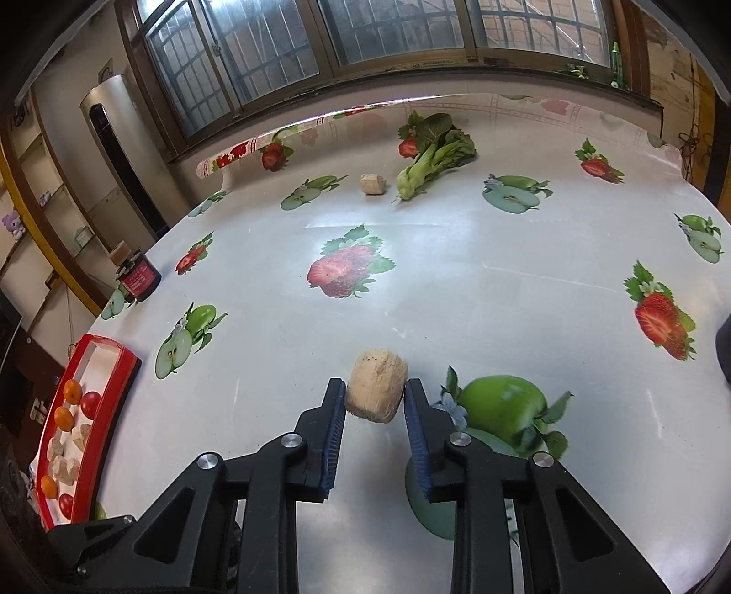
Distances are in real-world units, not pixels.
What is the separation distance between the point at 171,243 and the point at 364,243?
41.0cm

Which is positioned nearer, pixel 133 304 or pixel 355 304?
pixel 355 304

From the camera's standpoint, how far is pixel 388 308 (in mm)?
190

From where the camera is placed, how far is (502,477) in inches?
2.55

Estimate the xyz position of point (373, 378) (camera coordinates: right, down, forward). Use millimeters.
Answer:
(0, 27, 115)

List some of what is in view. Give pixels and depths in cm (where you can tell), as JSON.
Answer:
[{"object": "red tray", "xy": [124, 366]}, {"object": "dark jar", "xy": [140, 277], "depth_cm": 29.8}, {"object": "tan chunk", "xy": [377, 392], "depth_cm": 11.3}]

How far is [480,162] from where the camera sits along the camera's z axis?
30.5 cm

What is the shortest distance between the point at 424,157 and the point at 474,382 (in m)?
0.252

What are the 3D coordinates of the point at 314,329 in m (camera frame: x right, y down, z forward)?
(-0.041, 0.010, 0.194)

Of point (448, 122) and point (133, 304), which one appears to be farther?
point (133, 304)

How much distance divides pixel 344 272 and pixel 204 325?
144 mm

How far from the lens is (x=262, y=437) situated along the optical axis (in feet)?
0.493

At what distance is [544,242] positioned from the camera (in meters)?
0.195

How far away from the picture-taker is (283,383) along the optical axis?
0.172 meters

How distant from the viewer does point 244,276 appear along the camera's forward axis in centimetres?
26.3

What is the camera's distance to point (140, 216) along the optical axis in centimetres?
133.1

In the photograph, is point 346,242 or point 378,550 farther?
point 346,242

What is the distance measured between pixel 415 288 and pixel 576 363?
4.73 inches
